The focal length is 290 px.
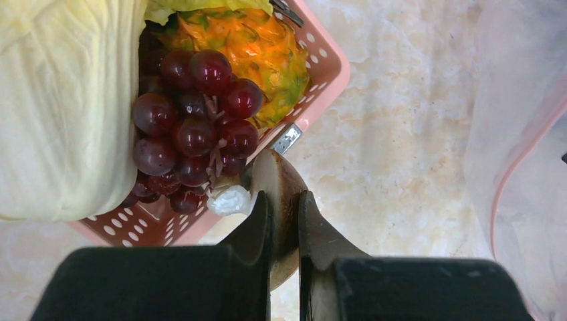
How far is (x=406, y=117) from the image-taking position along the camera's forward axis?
0.332m

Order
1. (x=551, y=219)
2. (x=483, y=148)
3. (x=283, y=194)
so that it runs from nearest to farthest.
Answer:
(x=283, y=194) < (x=483, y=148) < (x=551, y=219)

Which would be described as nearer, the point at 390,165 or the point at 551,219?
the point at 390,165

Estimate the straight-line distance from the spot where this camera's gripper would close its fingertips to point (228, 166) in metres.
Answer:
0.037

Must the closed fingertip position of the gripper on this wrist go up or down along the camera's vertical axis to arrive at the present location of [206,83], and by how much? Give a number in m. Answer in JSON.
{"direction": "up", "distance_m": 0.059}

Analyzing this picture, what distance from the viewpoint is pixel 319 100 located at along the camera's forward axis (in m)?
0.211

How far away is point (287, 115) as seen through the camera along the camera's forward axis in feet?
0.726

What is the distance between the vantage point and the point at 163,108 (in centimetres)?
14.1

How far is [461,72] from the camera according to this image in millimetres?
352

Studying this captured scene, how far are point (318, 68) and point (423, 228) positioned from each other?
23.9 centimetres

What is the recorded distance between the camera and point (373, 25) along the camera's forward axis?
1.026 feet

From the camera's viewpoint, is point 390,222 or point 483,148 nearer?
point 390,222

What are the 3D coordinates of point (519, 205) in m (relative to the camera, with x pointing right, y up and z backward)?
(0.317, -0.062, -0.392)

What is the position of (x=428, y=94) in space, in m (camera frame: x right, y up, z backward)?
(0.165, 0.078, -0.339)

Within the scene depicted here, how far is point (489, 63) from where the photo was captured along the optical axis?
36.5cm

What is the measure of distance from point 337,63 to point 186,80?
118 mm

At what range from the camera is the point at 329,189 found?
1.014 feet

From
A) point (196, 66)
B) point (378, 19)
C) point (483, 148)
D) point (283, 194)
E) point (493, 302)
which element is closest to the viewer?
point (493, 302)

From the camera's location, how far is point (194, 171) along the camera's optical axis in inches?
5.81

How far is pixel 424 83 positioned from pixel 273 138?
0.225 meters

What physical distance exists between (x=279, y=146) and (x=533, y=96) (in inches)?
15.57

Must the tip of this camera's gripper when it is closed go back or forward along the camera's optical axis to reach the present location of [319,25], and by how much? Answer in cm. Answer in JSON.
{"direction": "forward", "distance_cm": 5.9}

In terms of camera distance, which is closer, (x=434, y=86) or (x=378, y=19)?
(x=378, y=19)

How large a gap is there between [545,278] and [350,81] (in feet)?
0.969

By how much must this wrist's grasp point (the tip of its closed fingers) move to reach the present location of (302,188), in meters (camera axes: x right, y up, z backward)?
(0.007, 0.007, 0.017)

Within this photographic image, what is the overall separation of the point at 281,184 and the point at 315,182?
0.612 feet

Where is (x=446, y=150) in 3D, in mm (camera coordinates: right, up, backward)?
(195, 13, -352)
